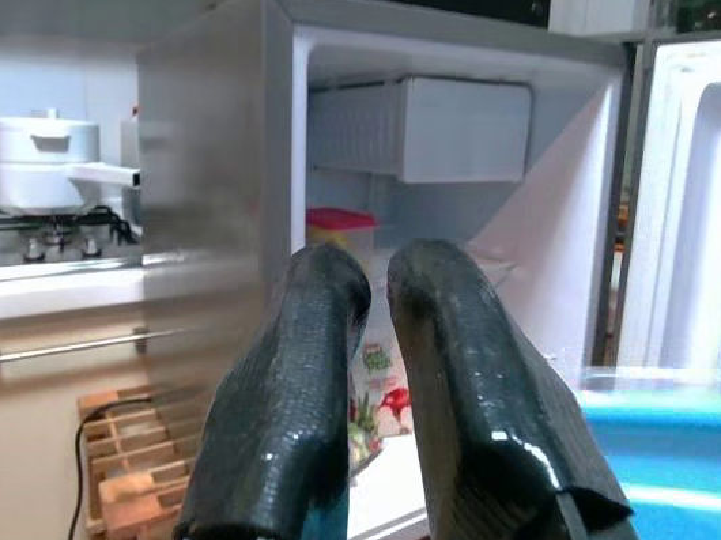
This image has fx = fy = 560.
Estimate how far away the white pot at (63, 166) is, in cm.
94.2
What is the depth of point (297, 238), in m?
0.384
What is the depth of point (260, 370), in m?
0.064
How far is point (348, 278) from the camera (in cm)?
8.9
